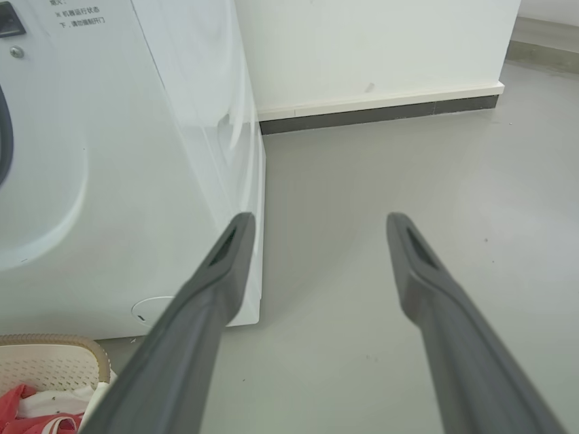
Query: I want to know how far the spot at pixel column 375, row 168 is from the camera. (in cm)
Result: In camera coordinates, the spot at pixel column 375, row 168 has a depth of 82.5 cm.
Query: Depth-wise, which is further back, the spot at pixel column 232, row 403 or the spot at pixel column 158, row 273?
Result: As for the spot at pixel column 232, row 403 and the spot at pixel column 158, row 273, the farther away is the spot at pixel column 232, row 403.
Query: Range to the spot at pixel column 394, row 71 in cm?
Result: Looking through the camera, the spot at pixel column 394, row 71 is about 85.2 cm away.
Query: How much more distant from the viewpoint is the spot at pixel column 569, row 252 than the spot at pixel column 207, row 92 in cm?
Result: Subtracting the depth of the spot at pixel column 207, row 92 from that of the spot at pixel column 569, row 252 gives 20.9 cm.
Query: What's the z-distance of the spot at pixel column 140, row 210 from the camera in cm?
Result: The spot at pixel column 140, row 210 is at a depth of 35.1 cm.
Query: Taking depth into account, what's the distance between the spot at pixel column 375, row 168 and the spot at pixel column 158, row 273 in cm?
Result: From the spot at pixel column 375, row 168 to the spot at pixel column 158, row 273 it is 57.8 cm.
